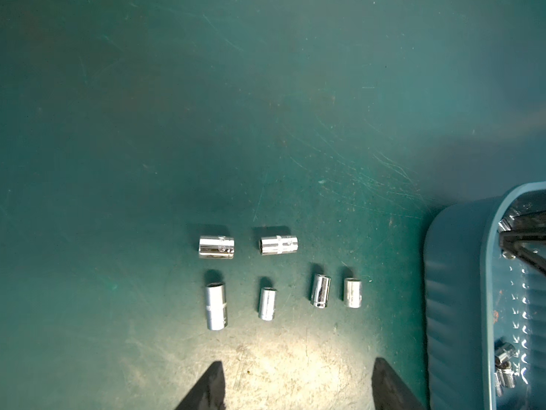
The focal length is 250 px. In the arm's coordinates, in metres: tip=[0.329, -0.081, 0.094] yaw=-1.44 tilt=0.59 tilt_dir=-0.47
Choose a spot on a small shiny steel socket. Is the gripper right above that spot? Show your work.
Small shiny steel socket: pixel (215, 245)
Going straight down, the gripper lands at: (260, 293)
Error right in the picture ≈ -0.028 m
Error up in the picture ≈ 0.031 m
Picture right, in the arm's axes = (cos(yaw), sin(yaw)) = (cos(-1.44), sin(-1.44)) = (0.130, -0.991)
Picture up, in the arm's axes = (-sin(yaw), cos(yaw)) = (0.991, 0.130)
Move = error right * picture right + error up * picture up = -0.028 * (0.130, -0.991) + 0.031 * (0.991, 0.130) = (0.027, 0.032) m
Target = tip + move = (0.329, -0.081) + (0.027, 0.032) = (0.356, -0.049) m
Length of the move = sqrt(0.027^2 + 0.032^2) = 0.042 m
Lined up (within 0.02 m)? 0.042 >= 0.02, so no
